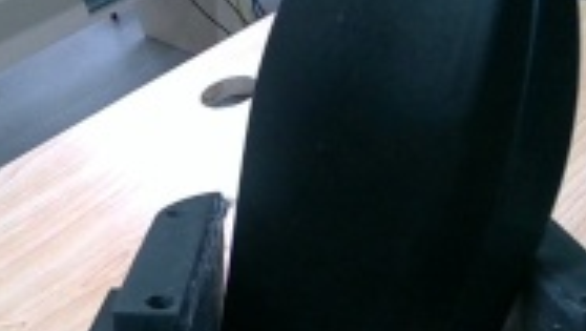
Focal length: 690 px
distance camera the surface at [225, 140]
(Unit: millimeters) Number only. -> 506
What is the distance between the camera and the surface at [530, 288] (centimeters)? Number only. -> 8.3
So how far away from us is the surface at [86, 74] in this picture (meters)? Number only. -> 2.108
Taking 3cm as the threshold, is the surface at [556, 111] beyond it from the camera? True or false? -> True.
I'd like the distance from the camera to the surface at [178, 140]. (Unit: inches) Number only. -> 20.4
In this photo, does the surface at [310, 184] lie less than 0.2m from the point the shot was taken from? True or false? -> True.
